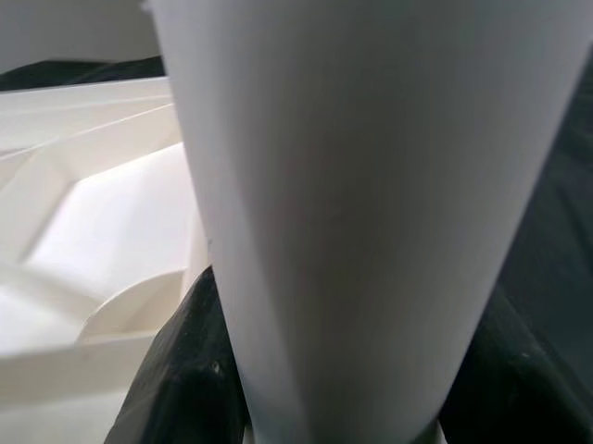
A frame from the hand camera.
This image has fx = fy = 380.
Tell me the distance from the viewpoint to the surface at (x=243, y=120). 5 centimetres
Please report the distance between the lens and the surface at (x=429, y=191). 5 centimetres
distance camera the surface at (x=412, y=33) 4 centimetres
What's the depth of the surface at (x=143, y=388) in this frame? 6 centimetres
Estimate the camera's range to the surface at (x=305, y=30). 4 centimetres
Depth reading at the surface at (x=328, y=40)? 4 centimetres
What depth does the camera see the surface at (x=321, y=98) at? 5 centimetres
